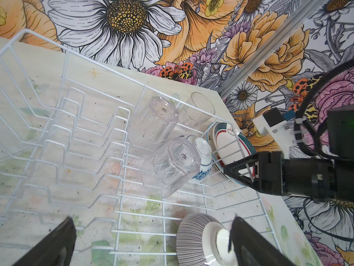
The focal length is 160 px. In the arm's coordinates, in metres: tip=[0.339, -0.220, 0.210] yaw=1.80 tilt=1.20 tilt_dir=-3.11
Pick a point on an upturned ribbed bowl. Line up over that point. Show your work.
Upturned ribbed bowl: at (198, 248)
Going straight down, the gripper lands at: (90, 258)
Error right in the image ≈ 0.147 m
Error up in the image ≈ 0.011 m
Image right, in the arm's axes = (cos(yaw), sin(yaw)) = (cos(1.80), sin(1.80)) = (-0.227, 0.974)
Image up, in the arm's axes = (-sin(yaw), cos(yaw)) = (-0.974, -0.227)
Move = error right × image right + error up × image up = 0.147 × (-0.227, 0.974) + 0.011 × (-0.974, -0.227) = (-0.044, 0.141) m
Goal = tip + move = (0.339, -0.220) + (-0.044, 0.141) = (0.295, -0.079) m
Distance to move = √((-0.044)² + 0.141²) = 0.148 m
Lined up before moving (within 0.02 m)? 0.148 ≥ 0.02, so no
